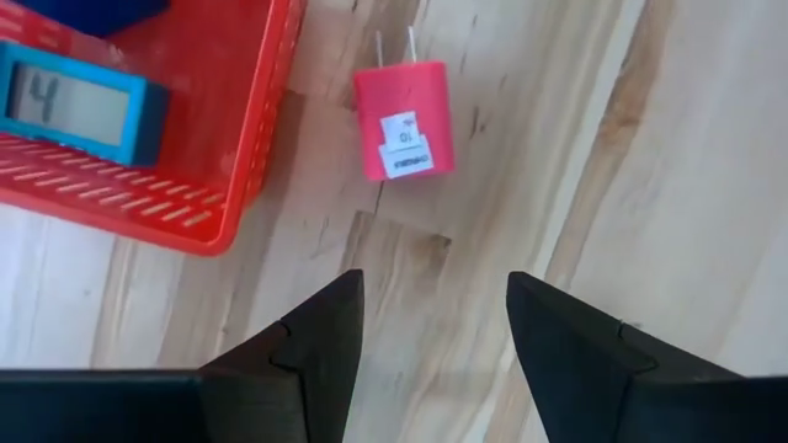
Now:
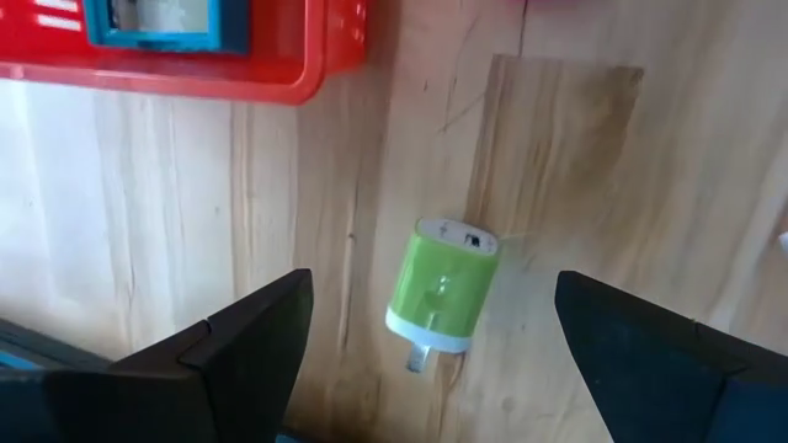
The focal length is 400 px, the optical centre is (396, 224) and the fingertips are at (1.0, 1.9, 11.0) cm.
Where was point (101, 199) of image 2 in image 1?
out of view
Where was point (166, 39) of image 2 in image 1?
[70, 141]
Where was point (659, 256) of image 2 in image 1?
[454, 366]
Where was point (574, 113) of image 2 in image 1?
[407, 260]
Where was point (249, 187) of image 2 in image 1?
[128, 277]
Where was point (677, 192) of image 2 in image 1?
[467, 322]
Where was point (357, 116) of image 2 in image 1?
[246, 233]
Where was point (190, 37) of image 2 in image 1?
[98, 145]
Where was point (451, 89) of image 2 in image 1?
[324, 227]
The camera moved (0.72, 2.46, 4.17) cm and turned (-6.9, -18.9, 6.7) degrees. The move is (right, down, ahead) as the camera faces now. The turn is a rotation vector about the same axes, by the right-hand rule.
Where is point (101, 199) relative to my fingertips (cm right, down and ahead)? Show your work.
Same point in image 1: out of view, so can't triangulate
Estimated depth ≈ 19.1 cm
Right of the camera ≈ -14.3 cm
Down from the camera ≈ -1.2 cm
Offset = (right, down, depth) - fingertips = (-14.3, -1.2, 19.1) - (1.0, 1.9, 11.0) = (-15.3, -3.1, 8.1) cm
Between the fingers? no
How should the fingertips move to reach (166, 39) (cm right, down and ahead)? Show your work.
Same point in image 1: (70, 141)
Lens distortion: small
Without the rotation = (70, 141) rotated by (6.9, 18.9, -6.7) degrees = (235, 135)
Parallax in y = 135 - 39 = 96 px
Pixels from centre = 135 - 224 = -89 px
Depth = (focal length × move down - pixels from centre × move ahead) / parallax = (400 × 2.46 - (-89) × 4.17) / 96 = (984 - (-371.13)) / 96 = 1355.13 / 96 = 14.1 cm
Right of the camera = (x - centre x) × depth / focal length = (166 - 396) × 14.1 / 400 = -8.1 cm
Down from the camera = (y - centre y) × depth / focal length = (39 - 224) × 14.1 / 400 = -6.5 cm
Offset = (right, down, depth) - fingertips = (-8.1, -6.5, 14.1) - (1.0, 1.9, 11.0) = (-9.1, -8.4, 3.1) cm
Between the fingers? no
